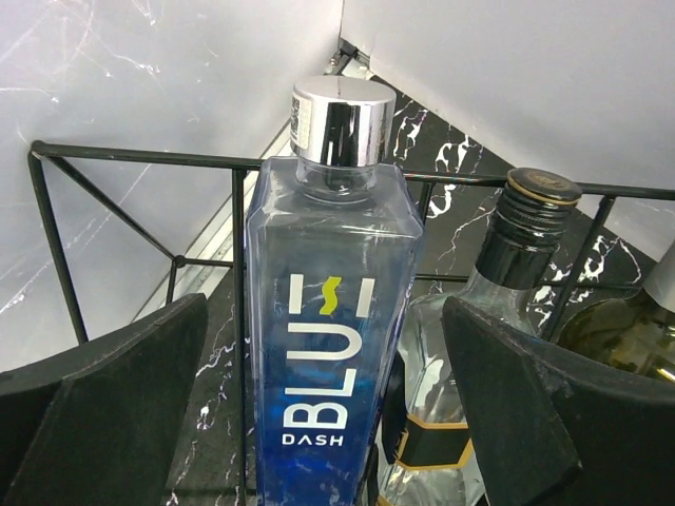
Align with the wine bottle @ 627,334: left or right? right
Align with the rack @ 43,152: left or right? left
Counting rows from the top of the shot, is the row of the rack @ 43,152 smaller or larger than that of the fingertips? smaller
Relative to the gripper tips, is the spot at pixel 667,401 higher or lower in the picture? lower
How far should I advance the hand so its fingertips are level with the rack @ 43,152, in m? 0.059
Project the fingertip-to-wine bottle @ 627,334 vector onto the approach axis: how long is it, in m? 0.021
